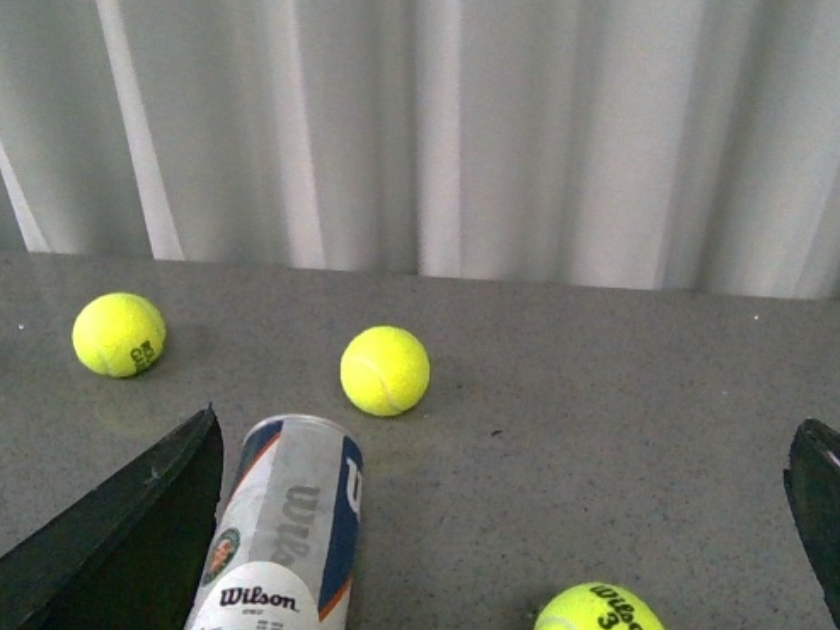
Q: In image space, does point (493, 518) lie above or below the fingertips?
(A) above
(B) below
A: (B)
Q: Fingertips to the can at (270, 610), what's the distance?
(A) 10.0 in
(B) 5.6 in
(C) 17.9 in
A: (A)
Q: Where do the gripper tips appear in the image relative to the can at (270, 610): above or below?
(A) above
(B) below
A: (A)
